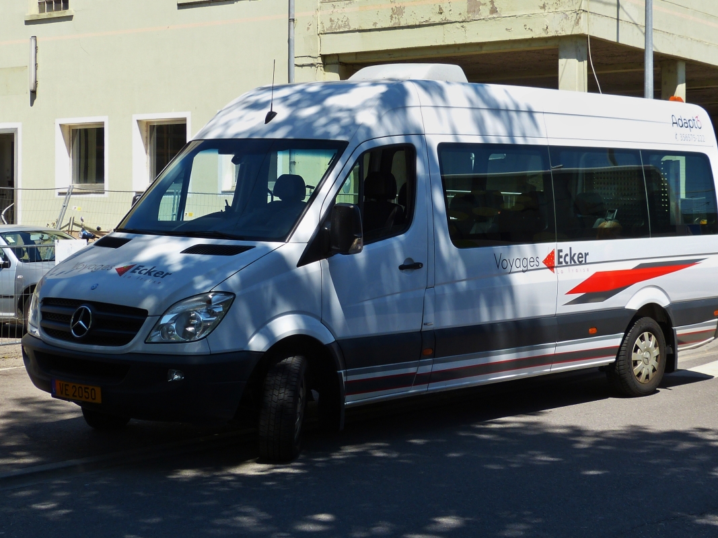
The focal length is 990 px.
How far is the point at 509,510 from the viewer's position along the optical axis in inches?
216

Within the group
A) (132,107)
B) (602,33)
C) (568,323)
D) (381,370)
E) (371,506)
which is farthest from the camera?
(132,107)

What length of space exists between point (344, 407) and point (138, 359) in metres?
1.55

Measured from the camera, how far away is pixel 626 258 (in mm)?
8849

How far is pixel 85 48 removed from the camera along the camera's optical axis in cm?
2170

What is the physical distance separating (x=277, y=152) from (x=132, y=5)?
1521 centimetres

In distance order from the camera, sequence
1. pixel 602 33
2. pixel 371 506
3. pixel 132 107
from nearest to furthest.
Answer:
pixel 371 506
pixel 602 33
pixel 132 107

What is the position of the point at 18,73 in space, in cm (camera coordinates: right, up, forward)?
(-781, 449, 2266)

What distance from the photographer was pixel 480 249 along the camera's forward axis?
7.66 meters

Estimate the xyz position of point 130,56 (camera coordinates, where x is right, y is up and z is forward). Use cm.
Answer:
(-490, 456, 2112)

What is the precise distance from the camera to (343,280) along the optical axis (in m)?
6.73

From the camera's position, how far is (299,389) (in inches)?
254

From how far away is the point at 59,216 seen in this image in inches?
863

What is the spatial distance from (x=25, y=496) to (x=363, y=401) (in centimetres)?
234

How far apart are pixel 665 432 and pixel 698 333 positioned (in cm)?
230

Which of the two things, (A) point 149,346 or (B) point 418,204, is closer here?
(A) point 149,346

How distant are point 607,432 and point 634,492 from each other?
1772 millimetres

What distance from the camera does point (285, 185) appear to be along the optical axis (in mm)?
6897

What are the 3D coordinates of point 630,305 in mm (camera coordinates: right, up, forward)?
(2446, -331, 8880)

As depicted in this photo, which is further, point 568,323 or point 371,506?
point 568,323

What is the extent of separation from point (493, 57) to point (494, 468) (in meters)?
14.1

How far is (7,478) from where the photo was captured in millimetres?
6146
